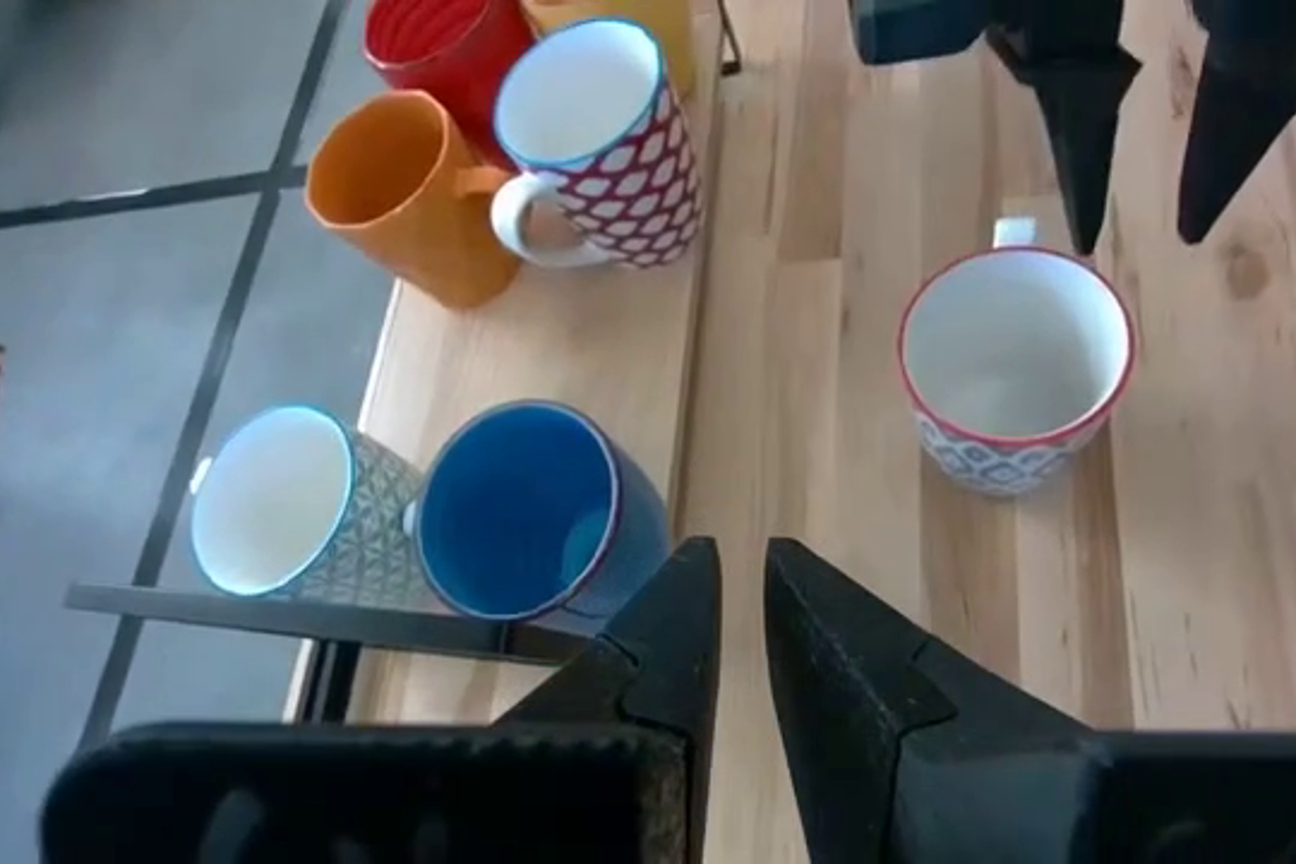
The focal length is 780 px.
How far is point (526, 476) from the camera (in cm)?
34.4
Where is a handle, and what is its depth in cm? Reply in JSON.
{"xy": [524, 188], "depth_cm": 35.5}
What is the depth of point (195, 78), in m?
2.32
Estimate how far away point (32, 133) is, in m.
2.49
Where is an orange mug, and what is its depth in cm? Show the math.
Location: (428, 217)
Opposite edges: (381, 262), (464, 141)
Apparent size = √((464 - 381)² + (262 - 141)²) = 147 px
Real size ≈ 7.5 cm
Distance = focal length × real size / apparent size = 780 × 7.5 / 147 = 39.8 cm
